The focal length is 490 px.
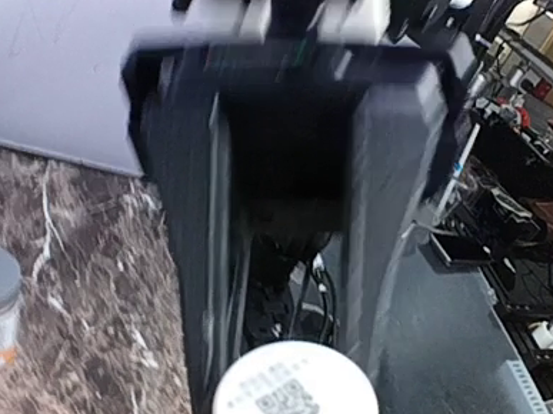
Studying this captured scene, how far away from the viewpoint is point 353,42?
134mm

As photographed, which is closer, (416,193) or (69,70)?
(416,193)

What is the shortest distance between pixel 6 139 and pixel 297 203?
629 millimetres

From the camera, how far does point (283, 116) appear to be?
12.7cm

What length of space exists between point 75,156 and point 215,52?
0.617 meters

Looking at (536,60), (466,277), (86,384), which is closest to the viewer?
(86,384)

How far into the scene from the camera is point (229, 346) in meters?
0.115

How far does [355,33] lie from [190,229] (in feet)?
0.232

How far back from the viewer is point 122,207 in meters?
0.594

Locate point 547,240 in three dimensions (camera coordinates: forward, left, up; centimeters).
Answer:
(308.7, -190.7, -24.2)

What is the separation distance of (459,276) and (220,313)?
2.649 ft

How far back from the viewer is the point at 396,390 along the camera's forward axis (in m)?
0.556

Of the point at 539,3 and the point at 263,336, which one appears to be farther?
the point at 539,3

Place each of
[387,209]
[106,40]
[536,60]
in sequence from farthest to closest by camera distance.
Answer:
[536,60], [106,40], [387,209]

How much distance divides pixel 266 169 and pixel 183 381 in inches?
14.26

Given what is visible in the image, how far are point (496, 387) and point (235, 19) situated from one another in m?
0.690

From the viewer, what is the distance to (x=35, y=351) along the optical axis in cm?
39.8

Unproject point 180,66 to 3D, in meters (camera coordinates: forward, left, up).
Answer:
(0.135, 0.028, 0.040)

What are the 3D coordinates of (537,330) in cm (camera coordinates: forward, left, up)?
(80.3, -48.4, -23.1)

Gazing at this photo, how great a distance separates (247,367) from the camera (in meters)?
0.075

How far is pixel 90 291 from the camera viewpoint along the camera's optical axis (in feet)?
1.572

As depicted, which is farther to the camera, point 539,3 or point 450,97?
point 539,3

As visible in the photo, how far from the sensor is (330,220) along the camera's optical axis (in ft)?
0.542
